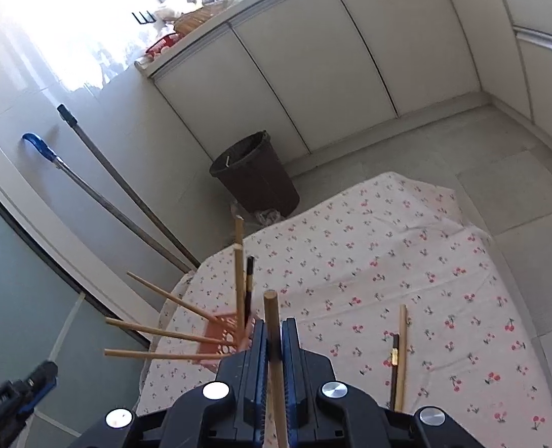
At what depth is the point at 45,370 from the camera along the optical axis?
209mm

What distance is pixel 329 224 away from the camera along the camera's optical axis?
22.58 inches

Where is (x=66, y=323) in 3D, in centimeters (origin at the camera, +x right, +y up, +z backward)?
(-38.8, -17.4, -46.0)

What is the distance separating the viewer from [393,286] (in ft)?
1.32

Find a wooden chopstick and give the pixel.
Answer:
(276, 374)

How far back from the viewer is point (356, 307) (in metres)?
0.41

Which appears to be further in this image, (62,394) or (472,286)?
(62,394)

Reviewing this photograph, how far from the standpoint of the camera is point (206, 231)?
45.55 inches

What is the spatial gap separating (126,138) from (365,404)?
1.07 meters

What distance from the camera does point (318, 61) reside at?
106.4cm

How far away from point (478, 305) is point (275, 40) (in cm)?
109.2

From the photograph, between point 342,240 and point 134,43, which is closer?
point 342,240

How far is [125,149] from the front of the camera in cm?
91.7

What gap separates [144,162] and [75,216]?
37.2 cm

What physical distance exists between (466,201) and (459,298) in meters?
0.57

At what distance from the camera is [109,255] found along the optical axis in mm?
722

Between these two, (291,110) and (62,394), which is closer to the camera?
(62,394)

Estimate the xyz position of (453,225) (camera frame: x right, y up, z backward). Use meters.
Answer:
(0.270, 0.003, -0.422)
